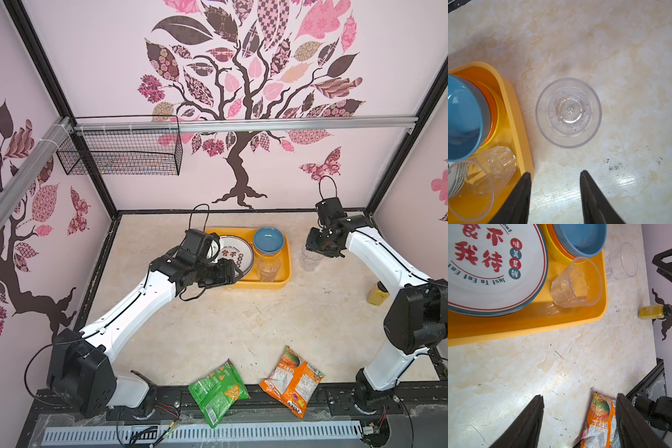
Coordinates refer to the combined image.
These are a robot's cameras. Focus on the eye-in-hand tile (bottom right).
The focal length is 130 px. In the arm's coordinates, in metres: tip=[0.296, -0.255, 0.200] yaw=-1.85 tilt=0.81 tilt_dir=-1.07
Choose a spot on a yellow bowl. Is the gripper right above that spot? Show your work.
Yellow bowl: at (553, 253)
Spot straight below the gripper: (518, 364)
Gap right in the image ≈ 0.045 m
Gap up in the image ≈ 0.203 m
Image right, in the arm's axes = (cos(yaw), sin(yaw)) = (cos(-1.85), sin(-1.85)) = (-0.276, -0.961)
Image up, in the arm's axes = (-sin(yaw), cos(yaw)) = (0.961, -0.276)
Move = gap right × image right + gap up × image up = 0.045 × (-0.276, -0.961) + 0.203 × (0.961, -0.276) = (0.183, -0.099) m
Goal = tip + move = (0.296, -0.255) + (0.183, -0.099) = (0.479, -0.354) m
Distance to move = √(0.183² + (-0.099)²) = 0.208 m
Lined up (within 0.02 m)? 0.208 ≥ 0.02, so no
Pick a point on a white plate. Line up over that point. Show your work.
White plate: at (474, 272)
Spot straight below the gripper: (518, 364)
Gap right in the image ≈ -0.072 m
Gap up in the image ≈ 0.138 m
Image right, in the arm's axes = (cos(yaw), sin(yaw)) = (cos(-1.85), sin(-1.85)) = (-0.276, -0.961)
Image up, in the arm's axes = (-sin(yaw), cos(yaw)) = (0.961, -0.276)
Move = gap right × image right + gap up × image up = -0.072 × (-0.276, -0.961) + 0.138 × (0.961, -0.276) = (0.152, 0.031) m
Goal = tip + move = (0.296, -0.255) + (0.152, 0.031) = (0.448, -0.224) m
Distance to move = √(0.152² + 0.031²) = 0.155 m
Lined up before moving (within 0.02 m)? 0.155 ≥ 0.02, so no
